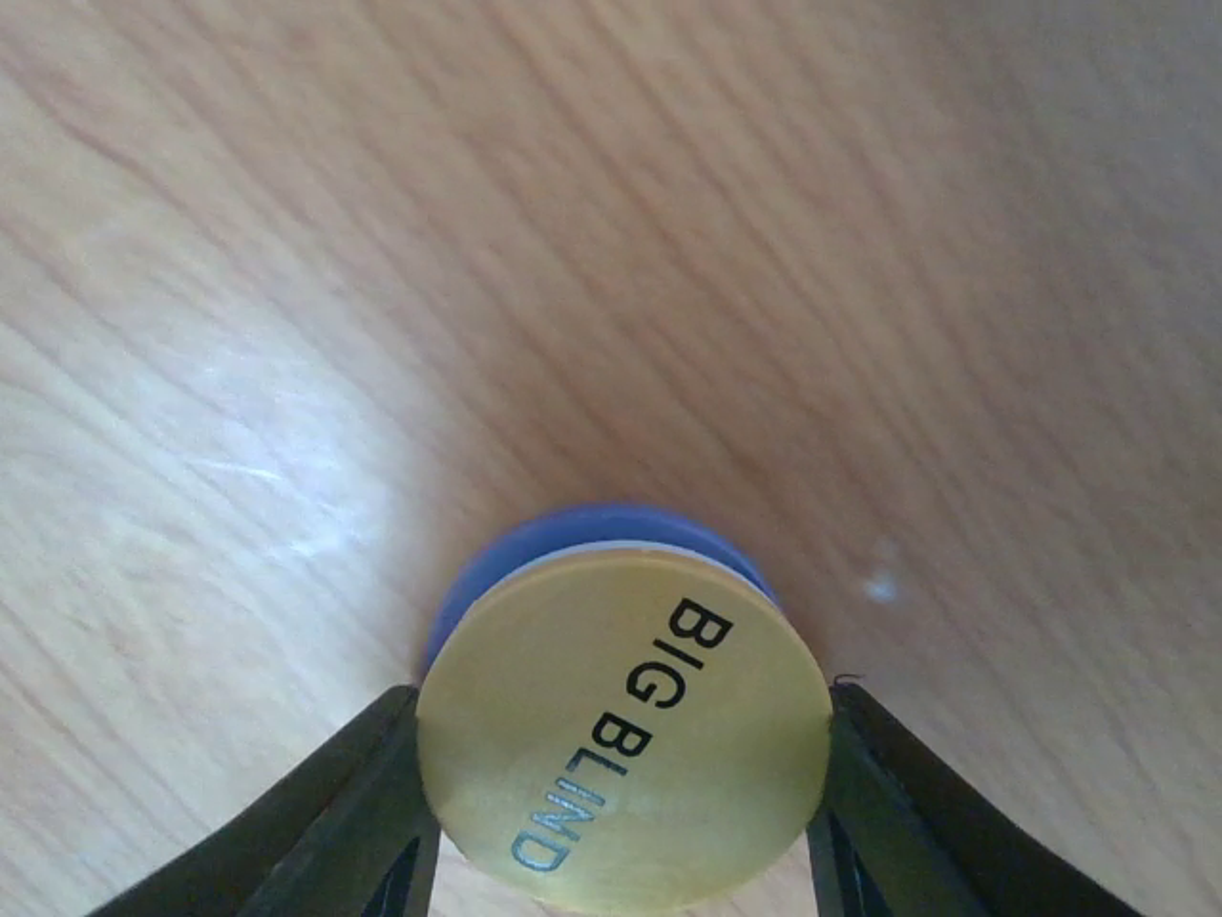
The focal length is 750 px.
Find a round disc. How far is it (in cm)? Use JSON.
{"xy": [625, 711], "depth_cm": 7.9}
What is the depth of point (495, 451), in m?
0.088
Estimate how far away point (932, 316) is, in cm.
8.4
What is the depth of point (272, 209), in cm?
7.9
